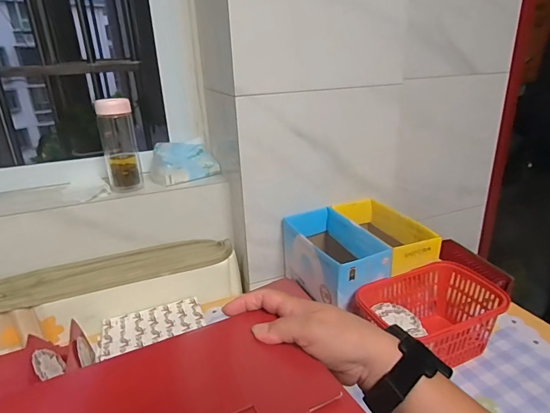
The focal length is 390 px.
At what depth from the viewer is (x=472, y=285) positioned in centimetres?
66.9

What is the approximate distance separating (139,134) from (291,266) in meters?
0.660

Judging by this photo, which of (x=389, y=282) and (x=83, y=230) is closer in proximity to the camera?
(x=389, y=282)

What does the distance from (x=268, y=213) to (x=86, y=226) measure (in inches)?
14.68

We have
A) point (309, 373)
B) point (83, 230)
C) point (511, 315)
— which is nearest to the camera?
point (309, 373)

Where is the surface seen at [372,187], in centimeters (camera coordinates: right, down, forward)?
(22.7, -4.3, 88.9)

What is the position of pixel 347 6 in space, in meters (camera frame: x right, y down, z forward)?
(0.137, -0.378, 0.728)

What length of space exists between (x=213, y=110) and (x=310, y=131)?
25.7 cm

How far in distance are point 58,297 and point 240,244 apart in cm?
36.2

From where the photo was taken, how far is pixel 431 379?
30.8 cm

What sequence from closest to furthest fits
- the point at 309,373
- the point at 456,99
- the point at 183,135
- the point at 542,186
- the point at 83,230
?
1. the point at 309,373
2. the point at 83,230
3. the point at 183,135
4. the point at 456,99
5. the point at 542,186

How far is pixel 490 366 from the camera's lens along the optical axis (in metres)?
0.618

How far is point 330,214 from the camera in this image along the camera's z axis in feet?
2.760

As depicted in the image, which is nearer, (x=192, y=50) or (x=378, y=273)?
(x=378, y=273)

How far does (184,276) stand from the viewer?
0.780 metres

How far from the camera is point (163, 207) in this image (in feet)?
2.801

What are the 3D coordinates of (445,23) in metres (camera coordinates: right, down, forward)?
(0.454, -0.486, 1.016)

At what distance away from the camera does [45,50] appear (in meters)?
1.028

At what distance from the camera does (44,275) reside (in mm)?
734

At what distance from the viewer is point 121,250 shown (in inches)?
32.96

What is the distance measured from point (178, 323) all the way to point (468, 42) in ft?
3.280

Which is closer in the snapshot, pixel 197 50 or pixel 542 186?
pixel 197 50

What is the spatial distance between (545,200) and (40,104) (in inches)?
68.34
